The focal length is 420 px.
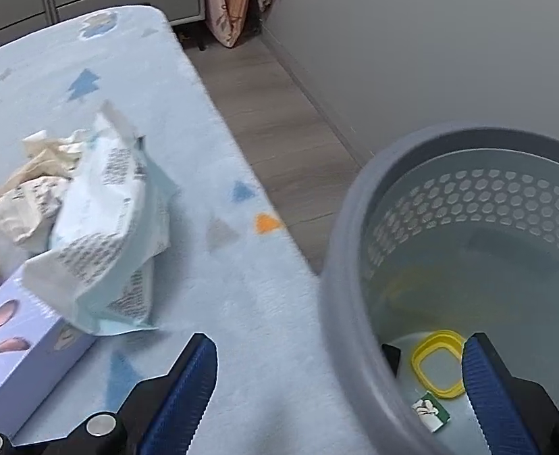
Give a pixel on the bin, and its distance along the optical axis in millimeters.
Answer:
[337, 257], 183 millimeters

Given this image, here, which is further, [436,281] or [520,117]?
[520,117]

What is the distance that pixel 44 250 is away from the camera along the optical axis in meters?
0.21

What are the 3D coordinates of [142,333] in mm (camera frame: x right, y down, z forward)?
(-67, 50, 188)

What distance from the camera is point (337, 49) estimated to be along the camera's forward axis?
88.4cm

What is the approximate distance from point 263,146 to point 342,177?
0.21 m

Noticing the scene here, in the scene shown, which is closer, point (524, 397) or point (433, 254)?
point (524, 397)

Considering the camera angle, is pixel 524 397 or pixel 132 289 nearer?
pixel 524 397

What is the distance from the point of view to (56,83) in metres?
0.35

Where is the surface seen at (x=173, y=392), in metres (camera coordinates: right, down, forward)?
(-0.025, 0.037, 0.088)

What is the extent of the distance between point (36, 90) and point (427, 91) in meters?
0.57

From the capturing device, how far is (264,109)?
1078 millimetres

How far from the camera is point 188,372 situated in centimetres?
9.7

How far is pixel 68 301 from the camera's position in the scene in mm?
151

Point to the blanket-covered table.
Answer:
(216, 163)

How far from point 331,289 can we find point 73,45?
42.0cm

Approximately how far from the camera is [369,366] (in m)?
0.15

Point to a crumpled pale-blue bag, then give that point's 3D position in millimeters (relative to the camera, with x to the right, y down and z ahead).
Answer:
(108, 244), at (-71, 6, 161)

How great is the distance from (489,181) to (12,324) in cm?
31.2

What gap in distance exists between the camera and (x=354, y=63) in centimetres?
83.3
